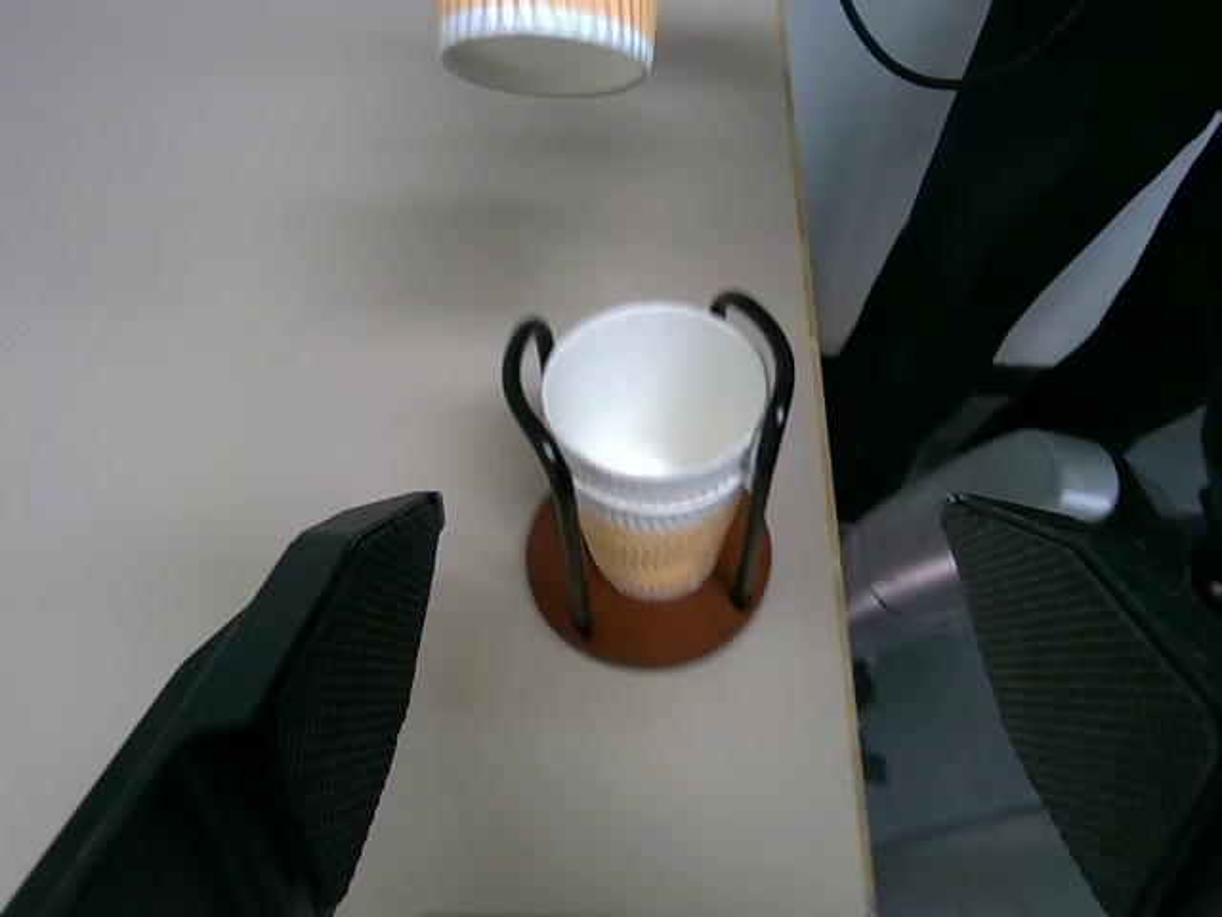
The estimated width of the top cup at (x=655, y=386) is 6.7 cm.
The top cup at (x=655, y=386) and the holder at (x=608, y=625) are 10.8 cm apart.
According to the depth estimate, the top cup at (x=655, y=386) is 24.8 cm from the camera.
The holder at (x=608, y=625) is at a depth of 30.5 cm.
